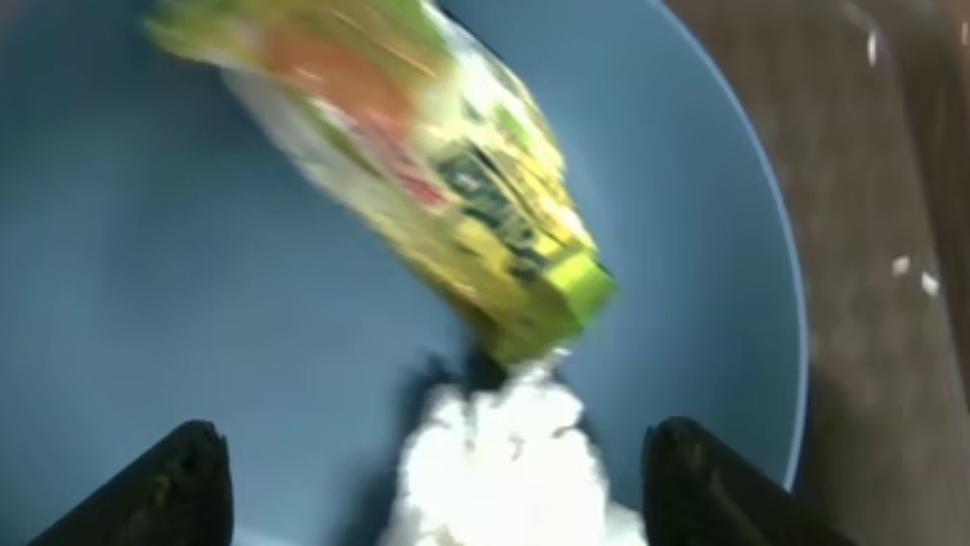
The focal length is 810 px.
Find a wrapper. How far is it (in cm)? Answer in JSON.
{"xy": [405, 120], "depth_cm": 20.8}
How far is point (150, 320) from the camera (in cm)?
19.9
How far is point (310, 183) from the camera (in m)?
0.21
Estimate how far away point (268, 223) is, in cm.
21.0
